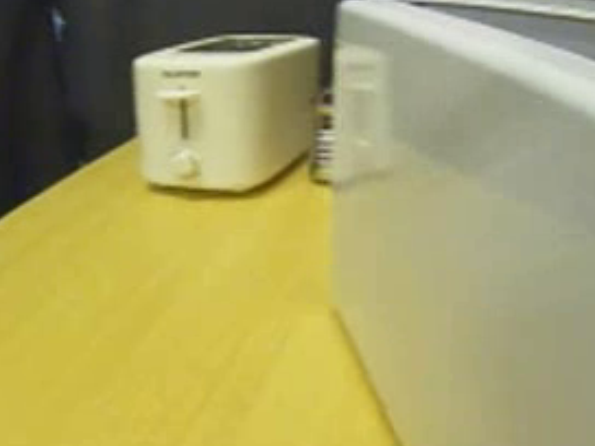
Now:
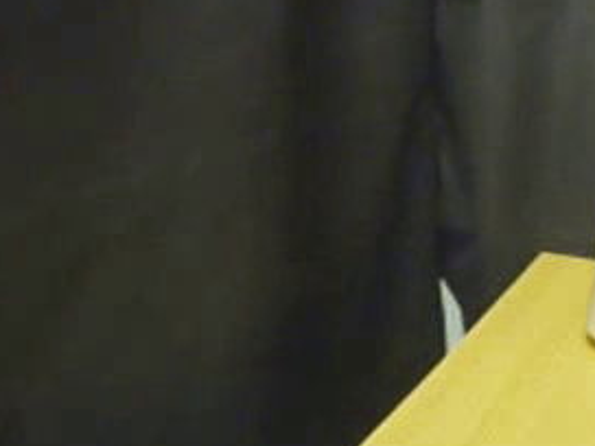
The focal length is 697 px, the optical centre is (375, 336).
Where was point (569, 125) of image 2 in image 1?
[170, 15]
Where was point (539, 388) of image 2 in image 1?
[87, 228]
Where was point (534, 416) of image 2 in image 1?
[66, 255]
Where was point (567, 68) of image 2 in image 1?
out of view
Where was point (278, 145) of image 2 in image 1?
out of view
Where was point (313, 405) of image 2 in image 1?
out of view
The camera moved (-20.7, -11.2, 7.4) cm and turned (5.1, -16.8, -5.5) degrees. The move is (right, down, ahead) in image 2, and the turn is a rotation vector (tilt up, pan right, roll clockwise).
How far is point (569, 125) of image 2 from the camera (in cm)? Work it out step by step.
Match in image 1: (170, 15)
Lens distortion: too large to triangulate
Estimated depth ~ 73.4 cm
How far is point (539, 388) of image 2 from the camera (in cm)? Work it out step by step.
Match in image 1: (87, 228)
Lens distortion: too large to triangulate
Estimated depth ~ 55.6 cm
